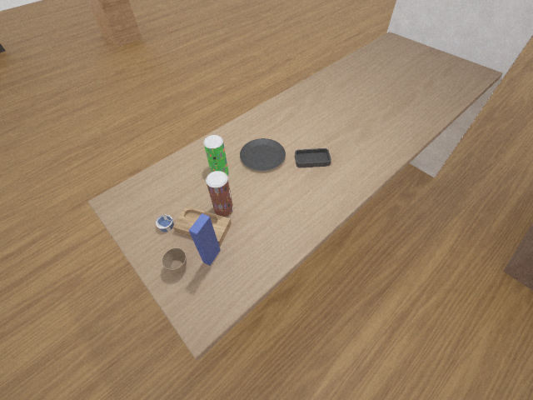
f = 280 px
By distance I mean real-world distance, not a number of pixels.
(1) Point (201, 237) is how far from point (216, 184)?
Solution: Approx. 0.14 meters.
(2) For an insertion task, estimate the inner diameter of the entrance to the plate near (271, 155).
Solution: Approx. 0.14 meters.
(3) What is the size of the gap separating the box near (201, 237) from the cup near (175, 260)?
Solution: Approx. 0.03 meters.
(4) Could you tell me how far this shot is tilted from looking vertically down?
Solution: Approx. 37°.
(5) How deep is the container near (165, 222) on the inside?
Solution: Approx. 0.02 meters.
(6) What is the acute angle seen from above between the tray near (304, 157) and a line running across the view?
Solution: Approx. 4°.
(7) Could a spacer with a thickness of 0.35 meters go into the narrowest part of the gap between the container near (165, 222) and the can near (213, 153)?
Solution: No.
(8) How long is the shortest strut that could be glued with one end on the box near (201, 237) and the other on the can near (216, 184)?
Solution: Approx. 0.09 meters.
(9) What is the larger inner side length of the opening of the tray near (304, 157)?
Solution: Approx. 0.10 meters.
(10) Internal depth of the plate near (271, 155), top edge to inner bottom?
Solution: Approx. 0.01 meters.
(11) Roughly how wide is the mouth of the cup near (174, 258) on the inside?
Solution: Approx. 0.05 meters.
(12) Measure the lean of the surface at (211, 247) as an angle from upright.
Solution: Approx. 0°.
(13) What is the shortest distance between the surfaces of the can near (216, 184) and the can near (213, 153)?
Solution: Approx. 0.08 meters.
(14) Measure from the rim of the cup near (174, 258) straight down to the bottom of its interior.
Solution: Approx. 0.04 meters.
